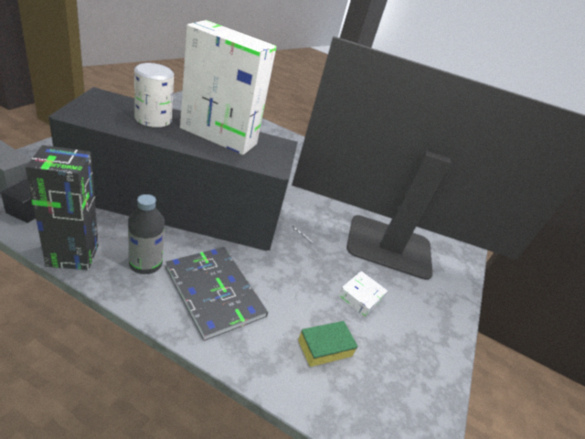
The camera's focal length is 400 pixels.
Question: Under 47 inches from the camera, the spot at (352, 37)?
[A] Yes
[B] No
Answer: B

Question: Distance from camera: which is greater, the box seen at (225, 85) or the spot at (78, 85)?
[A] the spot at (78, 85)
[B] the box seen at (225, 85)
Answer: A

Question: Nearer to camera: the spot at (13, 273), or the book seen at (215, 292)?
[A] the spot at (13, 273)
[B] the book seen at (215, 292)
Answer: B

